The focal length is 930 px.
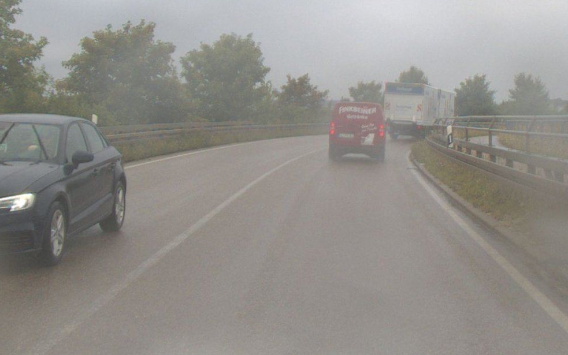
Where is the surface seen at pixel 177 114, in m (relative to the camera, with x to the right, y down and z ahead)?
(-4.85, -2.78, 42.95)

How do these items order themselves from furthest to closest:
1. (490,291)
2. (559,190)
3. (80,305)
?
(559,190) → (490,291) → (80,305)

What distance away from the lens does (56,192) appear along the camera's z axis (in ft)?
31.6

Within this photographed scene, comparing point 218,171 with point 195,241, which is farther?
point 218,171

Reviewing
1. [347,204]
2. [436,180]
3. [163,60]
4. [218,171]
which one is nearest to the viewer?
[347,204]

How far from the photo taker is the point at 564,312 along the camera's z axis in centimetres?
752

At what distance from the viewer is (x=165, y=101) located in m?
42.6

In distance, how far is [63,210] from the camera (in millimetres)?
9593

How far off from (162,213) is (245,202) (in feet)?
8.38

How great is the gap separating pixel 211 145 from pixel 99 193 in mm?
26955

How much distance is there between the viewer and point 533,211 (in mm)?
13290

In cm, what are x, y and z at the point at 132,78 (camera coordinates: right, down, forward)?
(-672, -419, 4170)

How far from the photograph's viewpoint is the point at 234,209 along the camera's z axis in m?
15.5

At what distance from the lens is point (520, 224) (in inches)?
494

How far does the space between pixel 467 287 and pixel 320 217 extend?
598cm

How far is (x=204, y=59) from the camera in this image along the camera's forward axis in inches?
2292

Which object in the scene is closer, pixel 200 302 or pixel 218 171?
pixel 200 302

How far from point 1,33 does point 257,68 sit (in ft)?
95.9

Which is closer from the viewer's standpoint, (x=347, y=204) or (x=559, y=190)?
(x=559, y=190)

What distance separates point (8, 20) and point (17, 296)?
22.2 meters

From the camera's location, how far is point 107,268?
9.60 m

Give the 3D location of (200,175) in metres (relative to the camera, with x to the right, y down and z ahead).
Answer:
(-2.10, -0.07, 23.71)

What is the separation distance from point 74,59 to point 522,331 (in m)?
37.9
